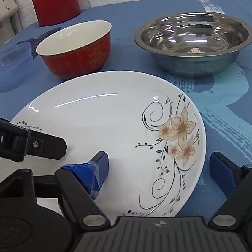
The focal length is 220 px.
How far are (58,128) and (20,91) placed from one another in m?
0.149

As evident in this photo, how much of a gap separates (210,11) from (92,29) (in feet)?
0.933

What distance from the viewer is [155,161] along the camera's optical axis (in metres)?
0.167

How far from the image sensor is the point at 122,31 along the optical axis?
1.318ft

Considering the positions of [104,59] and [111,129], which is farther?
[104,59]

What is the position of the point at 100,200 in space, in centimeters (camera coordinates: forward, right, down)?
(15.7, -2.0, 5.5)

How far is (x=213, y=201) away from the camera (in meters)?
0.140

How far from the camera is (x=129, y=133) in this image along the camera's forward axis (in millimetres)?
195

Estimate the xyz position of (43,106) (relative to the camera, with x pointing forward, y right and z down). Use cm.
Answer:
(21.9, -8.6, -1.8)

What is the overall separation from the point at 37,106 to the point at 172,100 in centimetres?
13.5

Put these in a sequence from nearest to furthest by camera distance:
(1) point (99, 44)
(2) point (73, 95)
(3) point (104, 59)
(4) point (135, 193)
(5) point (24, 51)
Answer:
(4) point (135, 193) → (2) point (73, 95) → (1) point (99, 44) → (3) point (104, 59) → (5) point (24, 51)

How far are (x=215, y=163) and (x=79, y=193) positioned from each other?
0.084 metres

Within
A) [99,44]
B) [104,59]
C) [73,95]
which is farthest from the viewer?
[104,59]

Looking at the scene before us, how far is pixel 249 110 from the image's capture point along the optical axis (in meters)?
0.189

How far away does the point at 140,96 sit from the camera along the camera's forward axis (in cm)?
20.9

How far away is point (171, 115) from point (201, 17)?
0.573 ft

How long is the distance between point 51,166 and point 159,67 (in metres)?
0.179

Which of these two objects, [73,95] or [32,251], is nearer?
[32,251]

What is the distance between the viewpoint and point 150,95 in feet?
0.671

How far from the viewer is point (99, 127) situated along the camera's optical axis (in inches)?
8.24

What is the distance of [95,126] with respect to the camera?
210 mm

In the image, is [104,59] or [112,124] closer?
[112,124]

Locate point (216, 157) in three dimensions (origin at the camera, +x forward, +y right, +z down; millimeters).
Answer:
(125, 54, 20)
